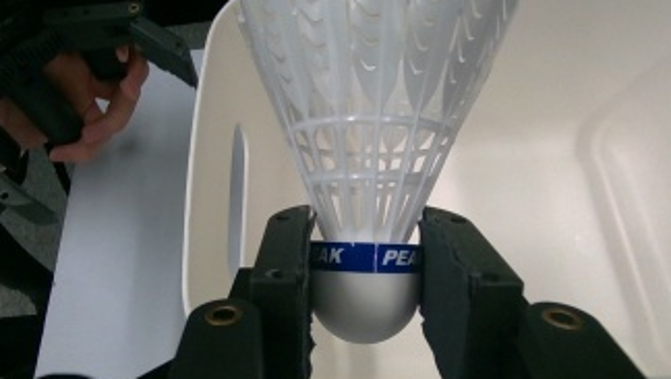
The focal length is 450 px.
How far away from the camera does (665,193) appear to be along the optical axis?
11.20 inches

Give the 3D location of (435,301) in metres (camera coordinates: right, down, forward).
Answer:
(0.019, 0.021, 0.084)

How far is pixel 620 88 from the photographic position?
11.62 inches

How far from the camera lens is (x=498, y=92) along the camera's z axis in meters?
0.295

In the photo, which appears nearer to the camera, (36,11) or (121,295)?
(36,11)

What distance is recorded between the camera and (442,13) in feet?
0.240

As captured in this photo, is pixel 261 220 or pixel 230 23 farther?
pixel 261 220

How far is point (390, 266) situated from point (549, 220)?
260 mm

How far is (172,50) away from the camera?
224 millimetres

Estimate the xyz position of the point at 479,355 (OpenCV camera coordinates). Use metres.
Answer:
(0.023, 0.027, 0.071)

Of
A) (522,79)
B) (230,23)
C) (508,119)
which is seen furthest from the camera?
(508,119)

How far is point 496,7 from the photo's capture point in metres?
0.079

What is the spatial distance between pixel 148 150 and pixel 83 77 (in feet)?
0.269

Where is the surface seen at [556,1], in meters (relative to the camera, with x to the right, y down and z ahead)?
(0.112, -0.096, 0.236)

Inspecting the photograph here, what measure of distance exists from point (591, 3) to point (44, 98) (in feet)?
1.010

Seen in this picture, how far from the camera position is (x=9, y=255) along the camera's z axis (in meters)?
0.450

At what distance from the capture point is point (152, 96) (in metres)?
0.375

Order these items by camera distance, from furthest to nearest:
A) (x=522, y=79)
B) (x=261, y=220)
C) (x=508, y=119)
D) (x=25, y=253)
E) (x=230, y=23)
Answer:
(x=25, y=253) → (x=508, y=119) → (x=522, y=79) → (x=261, y=220) → (x=230, y=23)

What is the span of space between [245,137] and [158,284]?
136 millimetres

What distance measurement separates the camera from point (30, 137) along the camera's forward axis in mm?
282

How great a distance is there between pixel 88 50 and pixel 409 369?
26.1 cm

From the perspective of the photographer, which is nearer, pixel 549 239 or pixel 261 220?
pixel 261 220

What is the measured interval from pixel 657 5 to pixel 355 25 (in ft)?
0.820
